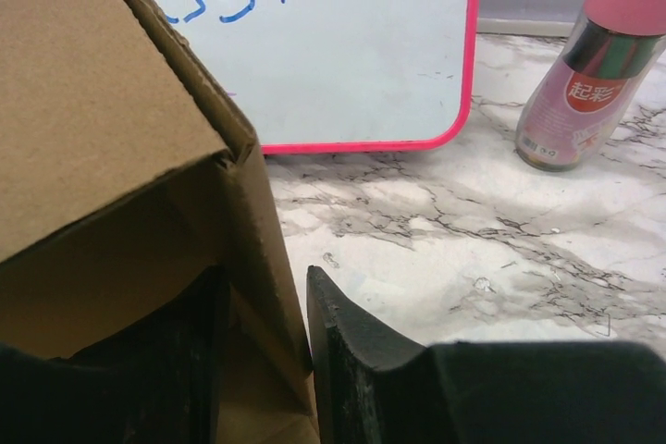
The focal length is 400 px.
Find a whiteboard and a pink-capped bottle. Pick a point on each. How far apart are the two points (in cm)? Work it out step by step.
Whiteboard: pixel (343, 73), depth ≈ 23.7 cm
Pink-capped bottle: pixel (621, 36), depth ≈ 18.6 cm
Difference in the image plane ≈ 12.2 cm
Depth difference = 23.7 − 18.6 = 5.1 cm
Total distance = √(difference in the image plane² + depth difference²) = √(12.2² + 5.1²) = 13.2 cm
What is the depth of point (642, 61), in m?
0.192
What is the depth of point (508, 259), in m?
0.227
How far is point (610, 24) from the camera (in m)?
0.185
